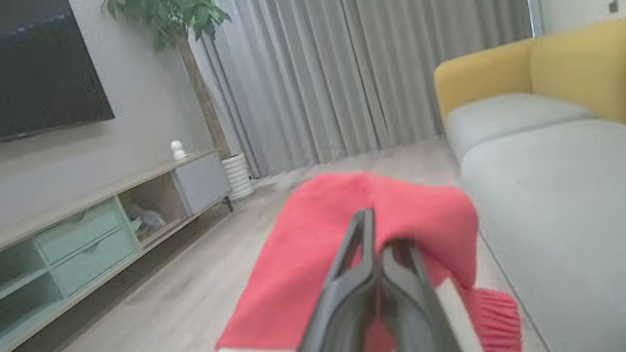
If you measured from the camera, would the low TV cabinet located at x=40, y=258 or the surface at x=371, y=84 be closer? the low TV cabinet located at x=40, y=258
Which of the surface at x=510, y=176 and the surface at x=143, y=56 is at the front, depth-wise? the surface at x=510, y=176
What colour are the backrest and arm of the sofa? The backrest and arm of the sofa are yellow.
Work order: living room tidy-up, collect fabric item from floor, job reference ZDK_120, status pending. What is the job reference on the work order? ZDK_120
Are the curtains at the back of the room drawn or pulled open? The curtains are drawn shut.
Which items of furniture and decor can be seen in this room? The room has a sofa, a low cabinet, a wall-mounted screen, a potted plant and long curtains.
